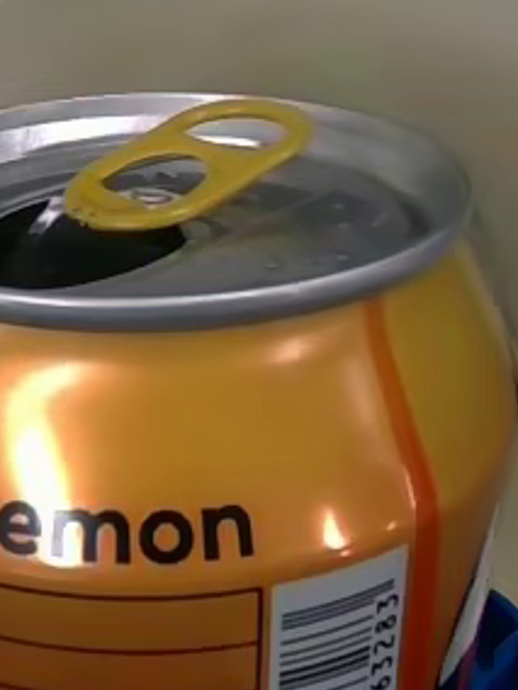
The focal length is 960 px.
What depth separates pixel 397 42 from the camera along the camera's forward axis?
0.964 feet

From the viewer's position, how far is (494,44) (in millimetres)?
273

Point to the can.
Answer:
(147, 511)

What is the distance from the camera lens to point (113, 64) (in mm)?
278

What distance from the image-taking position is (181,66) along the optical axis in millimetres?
301

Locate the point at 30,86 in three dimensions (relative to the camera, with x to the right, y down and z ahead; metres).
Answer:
(-0.063, -0.071, 0.255)

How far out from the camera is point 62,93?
0.892ft

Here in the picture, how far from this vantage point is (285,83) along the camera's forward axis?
1.065 feet

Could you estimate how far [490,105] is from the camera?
0.30 m

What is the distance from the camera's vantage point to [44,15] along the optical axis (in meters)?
0.24
